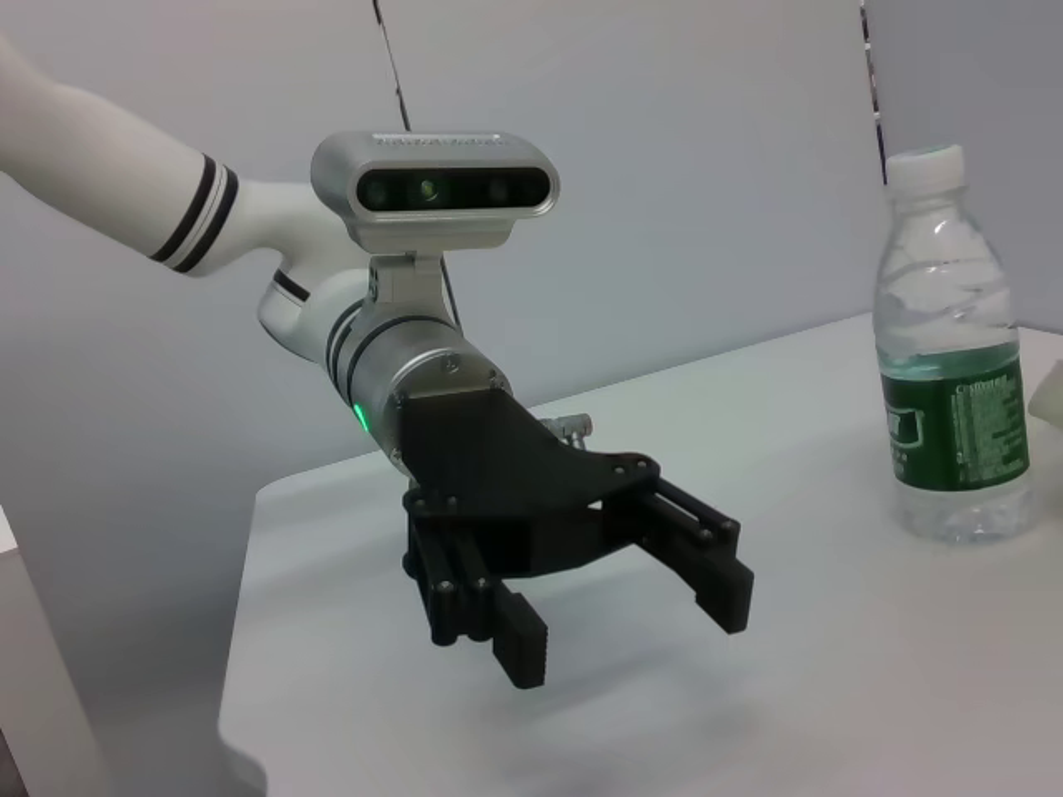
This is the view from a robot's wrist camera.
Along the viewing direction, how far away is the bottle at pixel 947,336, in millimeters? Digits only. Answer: 440
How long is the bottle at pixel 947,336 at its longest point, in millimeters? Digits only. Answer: 178
